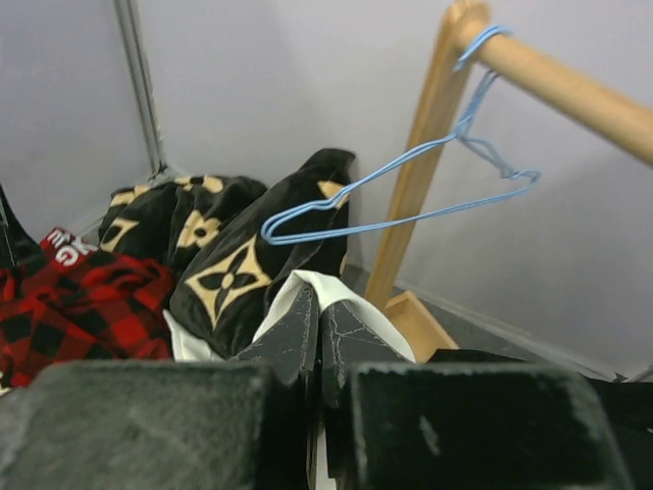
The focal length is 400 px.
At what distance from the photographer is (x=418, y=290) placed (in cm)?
86.3

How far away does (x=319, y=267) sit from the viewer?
69.6 cm

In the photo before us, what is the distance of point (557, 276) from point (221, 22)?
2.445 ft

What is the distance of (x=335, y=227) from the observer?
2.389 feet

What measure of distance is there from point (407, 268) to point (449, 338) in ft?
0.57

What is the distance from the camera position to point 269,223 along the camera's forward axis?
385 millimetres

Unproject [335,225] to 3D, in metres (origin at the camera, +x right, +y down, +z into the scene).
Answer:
(0.016, -0.039, 0.727)

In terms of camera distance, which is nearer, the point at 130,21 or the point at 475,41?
the point at 475,41

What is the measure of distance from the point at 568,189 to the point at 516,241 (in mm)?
127

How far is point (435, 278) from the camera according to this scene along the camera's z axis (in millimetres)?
825

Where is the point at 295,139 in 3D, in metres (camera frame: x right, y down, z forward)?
(-0.061, -0.211, 0.785)

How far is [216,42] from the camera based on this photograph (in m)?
0.74

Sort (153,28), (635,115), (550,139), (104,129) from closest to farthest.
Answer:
(635,115), (550,139), (153,28), (104,129)

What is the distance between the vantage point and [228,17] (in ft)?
2.28

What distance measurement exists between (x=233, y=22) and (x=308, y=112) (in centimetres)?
20.0

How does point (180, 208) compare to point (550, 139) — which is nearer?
point (550, 139)

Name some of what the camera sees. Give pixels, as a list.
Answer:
- light-blue wire hanger (398, 195)

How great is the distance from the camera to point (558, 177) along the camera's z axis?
586 millimetres
